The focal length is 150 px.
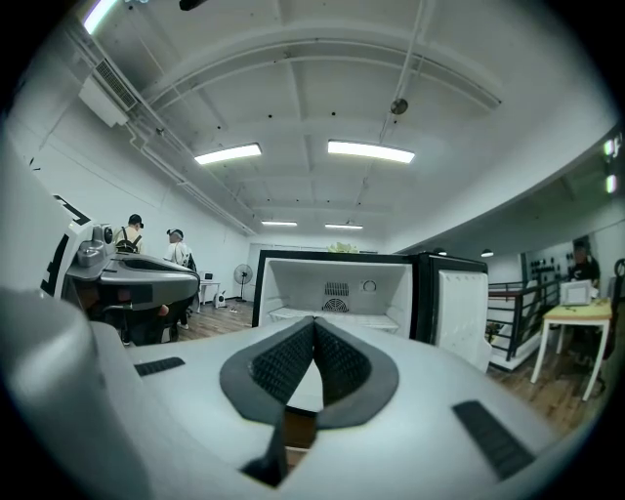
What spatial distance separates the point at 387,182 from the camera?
3.364 metres

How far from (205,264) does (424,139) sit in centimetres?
595.7

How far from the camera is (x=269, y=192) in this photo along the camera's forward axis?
4.479 metres

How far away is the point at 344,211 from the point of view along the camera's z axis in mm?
5135

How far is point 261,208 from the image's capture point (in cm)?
534.8

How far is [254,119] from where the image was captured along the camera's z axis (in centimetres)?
203.1

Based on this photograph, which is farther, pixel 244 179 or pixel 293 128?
pixel 244 179

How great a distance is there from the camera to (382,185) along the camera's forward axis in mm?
3526

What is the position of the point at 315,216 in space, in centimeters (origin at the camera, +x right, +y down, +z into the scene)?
(11.1, -118.1, 572.7)

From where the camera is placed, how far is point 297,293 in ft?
1.823

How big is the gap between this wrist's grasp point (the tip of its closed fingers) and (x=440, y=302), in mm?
314

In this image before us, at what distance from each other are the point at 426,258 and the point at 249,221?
5.780m

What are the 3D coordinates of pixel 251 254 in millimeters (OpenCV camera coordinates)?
(-2492, 330, 5701)

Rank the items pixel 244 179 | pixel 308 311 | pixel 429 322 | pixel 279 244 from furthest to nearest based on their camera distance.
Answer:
pixel 279 244 > pixel 244 179 > pixel 308 311 > pixel 429 322

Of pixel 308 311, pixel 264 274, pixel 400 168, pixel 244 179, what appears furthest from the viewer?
pixel 244 179

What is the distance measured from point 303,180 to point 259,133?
1.675m

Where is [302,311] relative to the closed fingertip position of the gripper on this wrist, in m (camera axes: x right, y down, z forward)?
(-0.031, 0.174, 0.385)

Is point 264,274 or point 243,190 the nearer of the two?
point 264,274

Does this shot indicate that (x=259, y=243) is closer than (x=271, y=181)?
No

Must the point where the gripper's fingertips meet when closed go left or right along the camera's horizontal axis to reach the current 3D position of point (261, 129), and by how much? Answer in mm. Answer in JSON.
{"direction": "left", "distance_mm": 963}

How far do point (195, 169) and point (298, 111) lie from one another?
270.0 centimetres

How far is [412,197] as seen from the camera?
3.442 m

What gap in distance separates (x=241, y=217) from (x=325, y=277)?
16.881 ft

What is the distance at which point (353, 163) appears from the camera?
2989mm

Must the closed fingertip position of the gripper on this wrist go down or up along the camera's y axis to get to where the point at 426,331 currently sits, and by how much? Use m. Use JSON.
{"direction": "down", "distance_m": 0.124}

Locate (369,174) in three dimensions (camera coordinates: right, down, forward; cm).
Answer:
(136.2, -173.5, 322.3)

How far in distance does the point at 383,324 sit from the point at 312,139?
3121 mm
